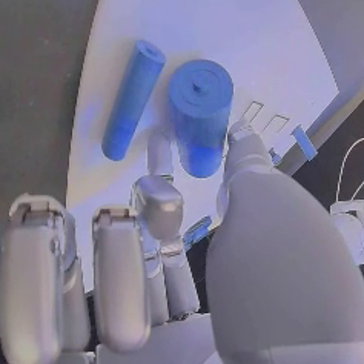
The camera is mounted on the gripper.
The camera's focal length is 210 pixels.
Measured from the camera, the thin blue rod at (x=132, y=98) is 81 mm away.
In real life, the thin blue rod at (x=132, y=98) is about 48 mm long.
